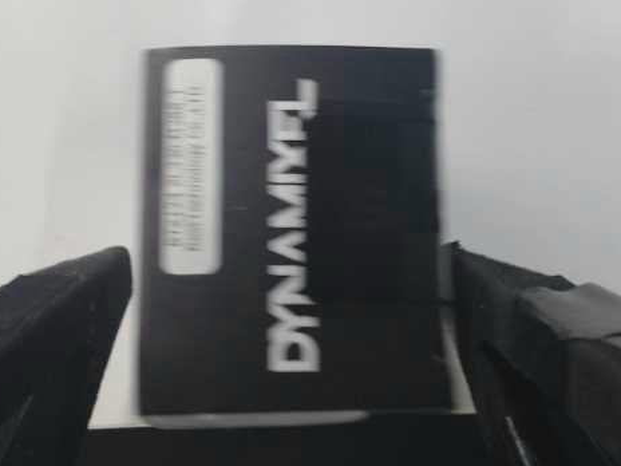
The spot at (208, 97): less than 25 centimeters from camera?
yes

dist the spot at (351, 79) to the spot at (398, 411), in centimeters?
approx. 5.1 centimeters

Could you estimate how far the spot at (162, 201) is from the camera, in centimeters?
approx. 13.0 centimeters

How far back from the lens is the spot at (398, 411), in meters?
approx. 0.126 meters

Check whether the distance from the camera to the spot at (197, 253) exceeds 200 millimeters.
no

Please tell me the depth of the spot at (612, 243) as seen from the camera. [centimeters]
approx. 20.9 centimeters

